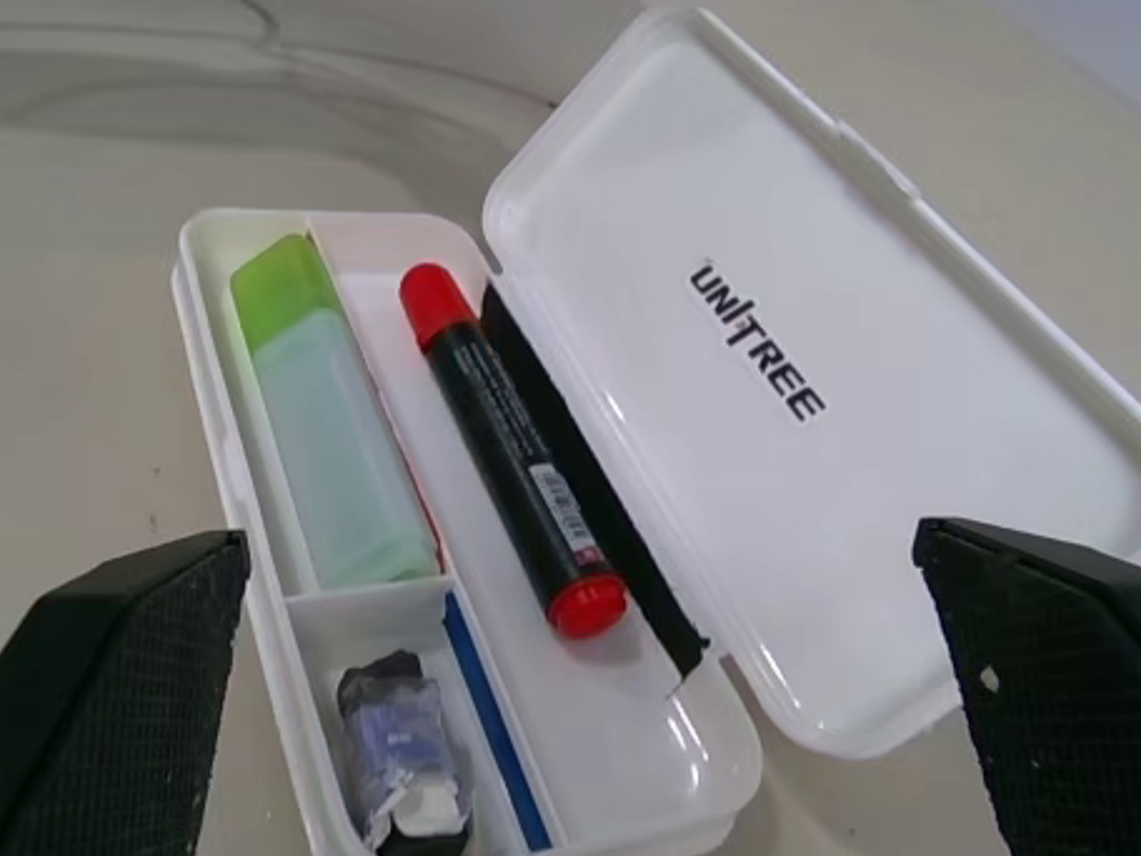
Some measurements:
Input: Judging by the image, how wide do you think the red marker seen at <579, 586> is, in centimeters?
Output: 1.7 centimeters
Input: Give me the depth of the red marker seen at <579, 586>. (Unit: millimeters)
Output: 221 millimeters
